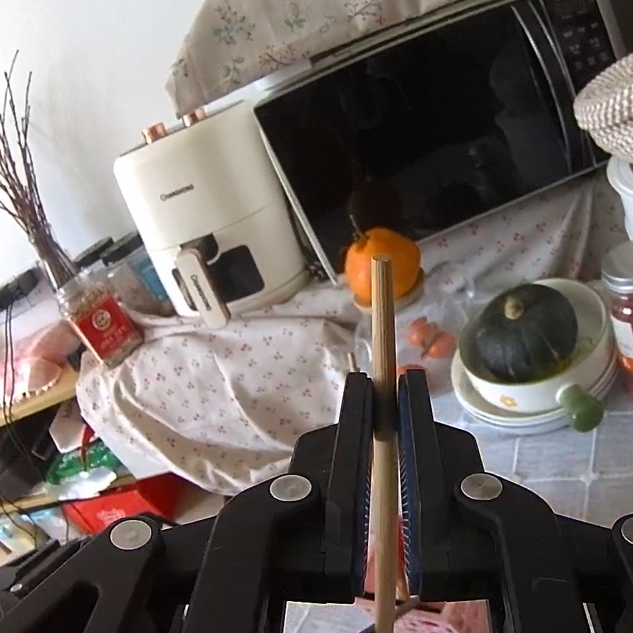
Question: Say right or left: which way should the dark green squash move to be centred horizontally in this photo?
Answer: left

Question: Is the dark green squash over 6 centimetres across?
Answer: yes

